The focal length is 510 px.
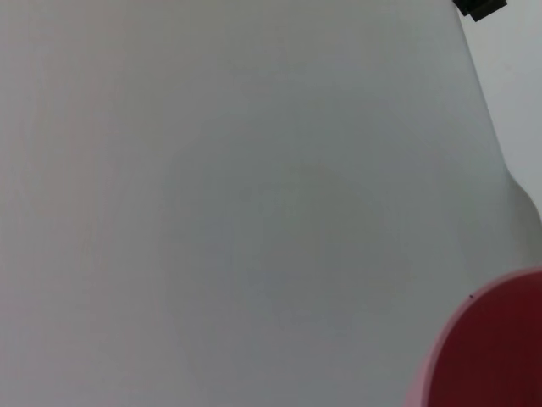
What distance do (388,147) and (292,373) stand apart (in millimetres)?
229

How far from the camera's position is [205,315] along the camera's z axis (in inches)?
16.52

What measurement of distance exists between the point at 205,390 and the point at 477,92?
39.2 cm

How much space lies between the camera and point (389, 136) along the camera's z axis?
19.86 inches

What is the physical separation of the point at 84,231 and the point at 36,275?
48mm

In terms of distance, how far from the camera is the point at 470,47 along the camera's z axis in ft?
1.770

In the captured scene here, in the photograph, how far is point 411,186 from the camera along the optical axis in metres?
0.491

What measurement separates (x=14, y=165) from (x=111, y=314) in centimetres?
14.3

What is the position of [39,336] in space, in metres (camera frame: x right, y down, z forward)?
(-0.171, 0.099, 0.394)

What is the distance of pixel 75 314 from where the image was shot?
0.403 metres

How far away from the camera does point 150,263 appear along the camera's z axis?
1.388 ft

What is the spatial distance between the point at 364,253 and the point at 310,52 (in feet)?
0.675

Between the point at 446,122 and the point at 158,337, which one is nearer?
the point at 158,337

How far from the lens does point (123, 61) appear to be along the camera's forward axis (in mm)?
466

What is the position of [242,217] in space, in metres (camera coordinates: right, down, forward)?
(-0.020, 0.010, 0.449)

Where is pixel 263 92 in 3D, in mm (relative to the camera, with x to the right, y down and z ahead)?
(-1, -107, 490)

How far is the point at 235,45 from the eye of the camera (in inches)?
19.59

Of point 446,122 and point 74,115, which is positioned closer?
point 74,115

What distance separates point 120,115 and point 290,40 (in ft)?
0.606

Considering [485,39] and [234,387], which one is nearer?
[234,387]

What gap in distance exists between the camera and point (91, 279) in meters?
0.411
